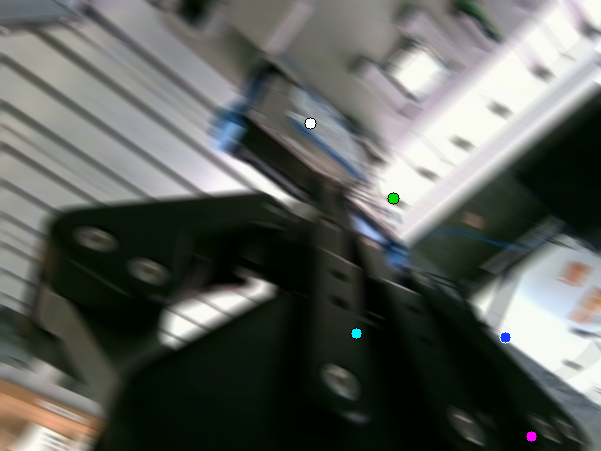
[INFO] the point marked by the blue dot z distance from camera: 57 inches
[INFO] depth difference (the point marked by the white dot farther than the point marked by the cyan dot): 6 inches
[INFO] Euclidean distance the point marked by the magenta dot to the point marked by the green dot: 12 inches
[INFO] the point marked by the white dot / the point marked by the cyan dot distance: 7 inches
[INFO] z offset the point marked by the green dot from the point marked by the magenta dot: 11 inches
